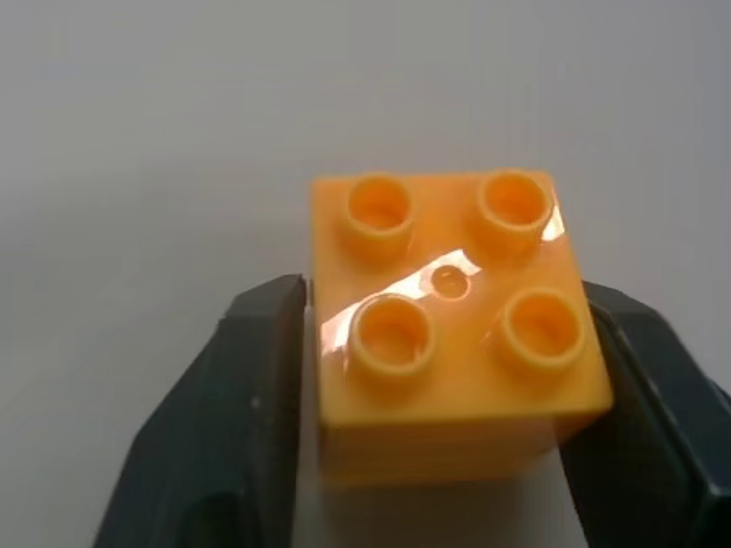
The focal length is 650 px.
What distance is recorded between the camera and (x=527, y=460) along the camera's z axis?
87 millimetres

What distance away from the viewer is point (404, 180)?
8.2cm

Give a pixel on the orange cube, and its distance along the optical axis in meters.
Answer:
[447, 327], 0.077 meters

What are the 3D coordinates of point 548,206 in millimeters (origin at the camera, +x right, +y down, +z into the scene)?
(22, -8, 79)

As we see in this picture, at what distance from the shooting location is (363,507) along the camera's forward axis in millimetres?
88

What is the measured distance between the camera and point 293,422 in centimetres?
8.1

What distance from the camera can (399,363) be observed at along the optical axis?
0.247 ft

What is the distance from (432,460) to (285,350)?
0.026 metres

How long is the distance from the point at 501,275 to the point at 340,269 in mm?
20

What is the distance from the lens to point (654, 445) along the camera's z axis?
0.066 m

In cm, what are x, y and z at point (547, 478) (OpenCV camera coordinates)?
(2.5, 2.8, 9.0)

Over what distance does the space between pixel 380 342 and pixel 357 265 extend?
0.035ft

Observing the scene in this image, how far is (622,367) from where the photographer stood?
0.073 m

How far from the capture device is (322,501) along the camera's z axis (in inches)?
3.50

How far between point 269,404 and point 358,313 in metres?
0.014
